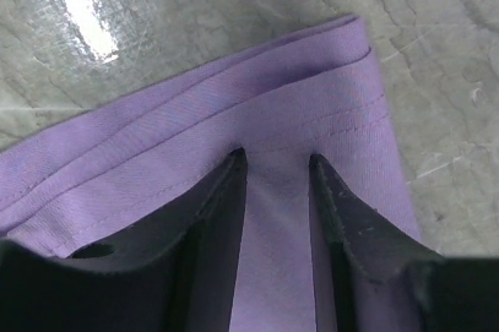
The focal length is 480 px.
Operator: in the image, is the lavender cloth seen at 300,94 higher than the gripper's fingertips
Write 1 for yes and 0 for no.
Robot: 1
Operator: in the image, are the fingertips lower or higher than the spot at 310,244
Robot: higher
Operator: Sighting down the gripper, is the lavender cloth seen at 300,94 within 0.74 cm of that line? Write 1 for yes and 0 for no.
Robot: 0
